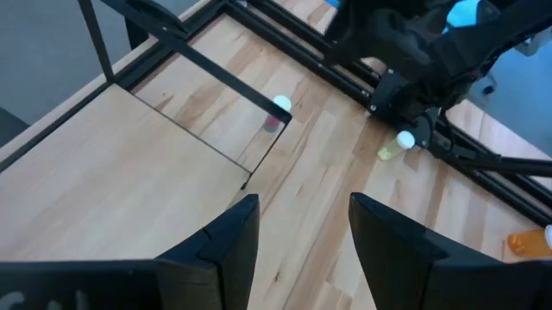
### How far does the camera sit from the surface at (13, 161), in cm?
27.3 centimetres

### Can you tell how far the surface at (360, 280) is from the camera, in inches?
14.6 inches

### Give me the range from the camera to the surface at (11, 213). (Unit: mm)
253 millimetres

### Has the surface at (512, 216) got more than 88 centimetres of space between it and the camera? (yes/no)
no

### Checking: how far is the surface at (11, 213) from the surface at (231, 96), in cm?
28.4 centimetres

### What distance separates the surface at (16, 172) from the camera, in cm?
26.6 centimetres

